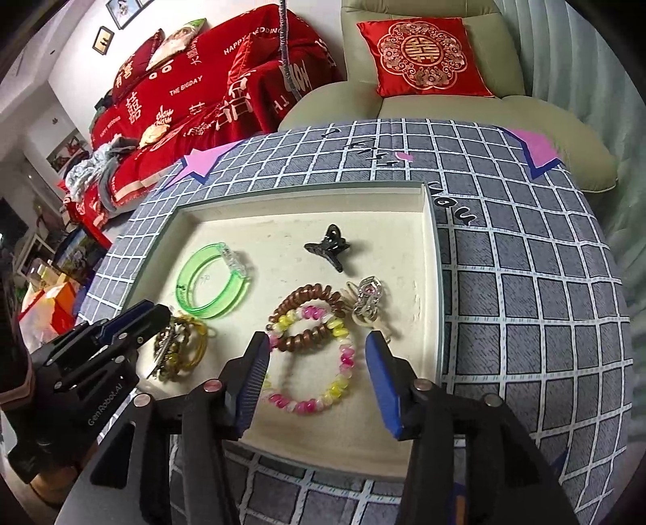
**distance from camera to the spot at pixel (120, 306)?**
~264 mm

**From where this photo was taken, how far away is the spot at pixel (347, 305)?**
~171 mm

**Check whether the distance from the camera to the spot at pixel (172, 263) is below 200 mm.**
no

**Which sits in front relative to the camera, the spot at pixel (334, 207) or the spot at pixel (220, 213)?**
the spot at pixel (334, 207)

**How far off is the spot at pixel (290, 213) from the spot at pixel (283, 235)?**
~29 mm

**I want to know how far the spot at pixel (172, 263) is from the spot at pixel (220, 213).**
~85 mm

